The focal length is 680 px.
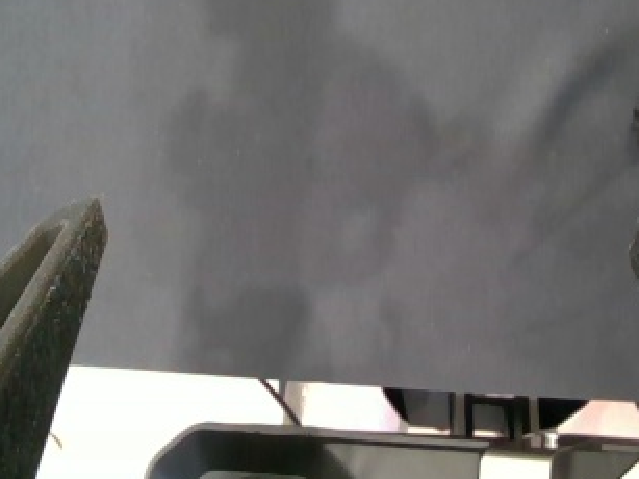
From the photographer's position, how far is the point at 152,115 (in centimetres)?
34.0

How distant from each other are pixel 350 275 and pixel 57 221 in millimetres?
271

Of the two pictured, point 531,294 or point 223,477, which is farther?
point 223,477

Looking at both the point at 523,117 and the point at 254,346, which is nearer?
the point at 523,117

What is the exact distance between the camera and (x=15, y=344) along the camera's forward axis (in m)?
0.087

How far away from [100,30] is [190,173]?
0.082 metres

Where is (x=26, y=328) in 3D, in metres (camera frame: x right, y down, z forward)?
(-0.040, 0.012, 0.091)

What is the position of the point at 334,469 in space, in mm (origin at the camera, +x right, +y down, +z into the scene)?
(10, 157, 460)

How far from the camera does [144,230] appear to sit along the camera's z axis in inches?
14.29

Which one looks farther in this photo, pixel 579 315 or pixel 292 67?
pixel 579 315

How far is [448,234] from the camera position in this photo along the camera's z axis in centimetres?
37.2

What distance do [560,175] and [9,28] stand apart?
0.288 metres

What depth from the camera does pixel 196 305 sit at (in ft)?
1.251

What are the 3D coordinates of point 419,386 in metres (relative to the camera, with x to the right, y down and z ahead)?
(0.060, 0.089, 0.409)

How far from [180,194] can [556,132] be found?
20.0 cm

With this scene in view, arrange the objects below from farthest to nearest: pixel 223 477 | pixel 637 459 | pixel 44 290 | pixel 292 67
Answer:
pixel 637 459, pixel 223 477, pixel 292 67, pixel 44 290

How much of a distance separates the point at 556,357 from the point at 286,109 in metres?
0.218

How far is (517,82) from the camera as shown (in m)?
0.343

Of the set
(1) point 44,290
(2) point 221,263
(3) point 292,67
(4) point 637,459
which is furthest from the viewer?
(4) point 637,459

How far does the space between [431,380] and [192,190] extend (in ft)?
0.596

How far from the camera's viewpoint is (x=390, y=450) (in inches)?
18.27

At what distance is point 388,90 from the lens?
341mm

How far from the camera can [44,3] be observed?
1.043 feet
